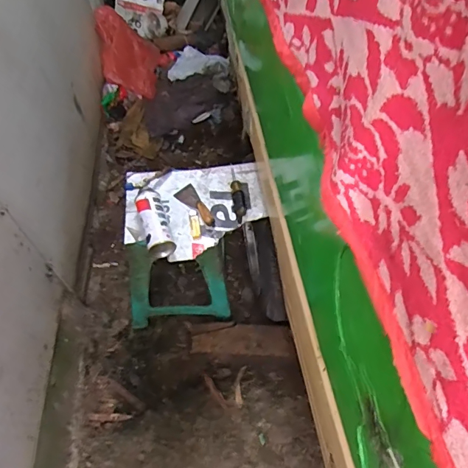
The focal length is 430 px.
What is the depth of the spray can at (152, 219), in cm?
107.7
